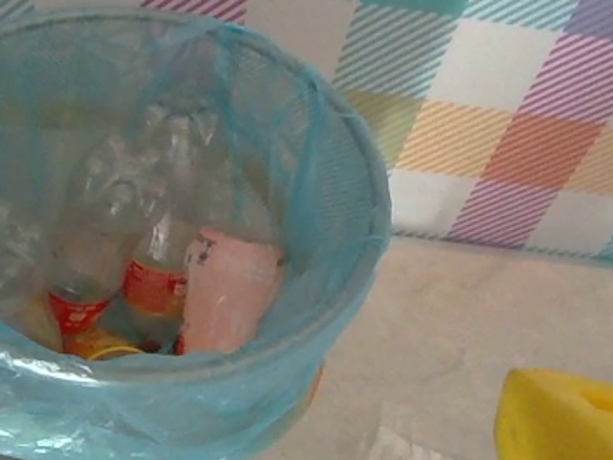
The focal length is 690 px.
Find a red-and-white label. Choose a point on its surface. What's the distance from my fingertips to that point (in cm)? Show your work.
Where the fingertips would meet: pixel (217, 405), depth ≈ 9.3 cm
Red-and-white label: pixel (154, 291), depth ≈ 48.4 cm
Forward = object depth - fingertip depth = 48.4 - 9.3 = 39.1 cm
Right of the fingertips ≈ -4.1 cm
Down from the fingertips ≈ 6.7 cm
Straight-line distance = √(forward² + right² + down²) = √(39.1² + (-4.1)² + 6.7²) = 39.9 cm
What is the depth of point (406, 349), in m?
0.618
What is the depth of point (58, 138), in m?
0.457
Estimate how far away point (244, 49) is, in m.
0.442
